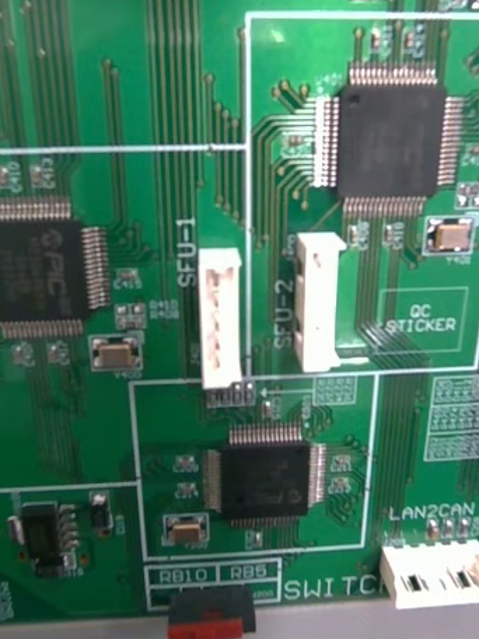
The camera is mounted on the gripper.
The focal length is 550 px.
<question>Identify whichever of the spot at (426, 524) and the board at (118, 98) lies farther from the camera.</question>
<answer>the spot at (426, 524)</answer>
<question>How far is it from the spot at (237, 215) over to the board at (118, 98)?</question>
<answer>1.5 cm</answer>
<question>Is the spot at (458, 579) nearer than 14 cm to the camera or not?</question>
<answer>yep</answer>
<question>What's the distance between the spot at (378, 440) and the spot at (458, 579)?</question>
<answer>2.0 cm</answer>
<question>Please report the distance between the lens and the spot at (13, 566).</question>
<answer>6.5 cm</answer>
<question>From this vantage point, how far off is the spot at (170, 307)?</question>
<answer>5.5 cm</answer>
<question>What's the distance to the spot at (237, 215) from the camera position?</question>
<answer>5.2 cm</answer>
